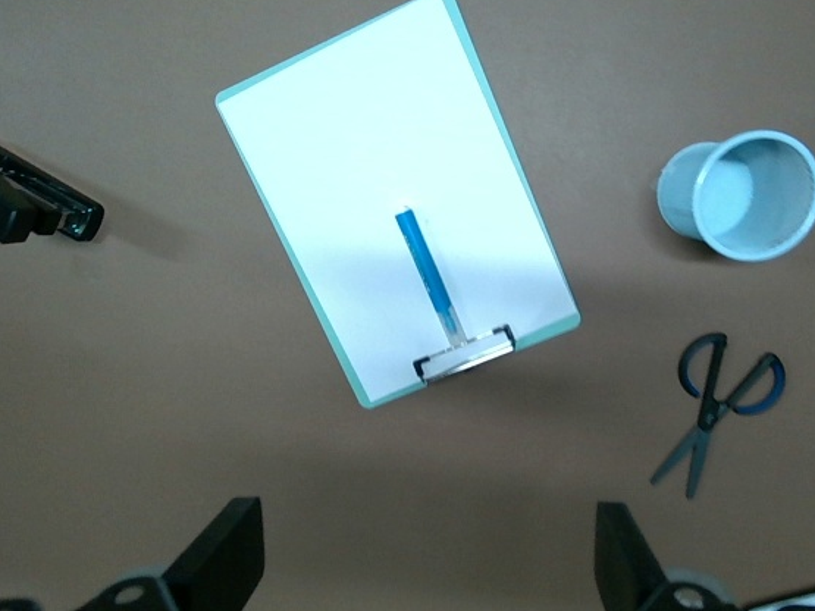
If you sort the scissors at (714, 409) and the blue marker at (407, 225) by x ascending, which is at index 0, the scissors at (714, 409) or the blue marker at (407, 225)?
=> the blue marker
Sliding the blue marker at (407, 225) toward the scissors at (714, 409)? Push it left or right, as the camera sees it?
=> right
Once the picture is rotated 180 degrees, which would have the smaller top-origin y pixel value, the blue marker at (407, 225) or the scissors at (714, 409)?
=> the scissors
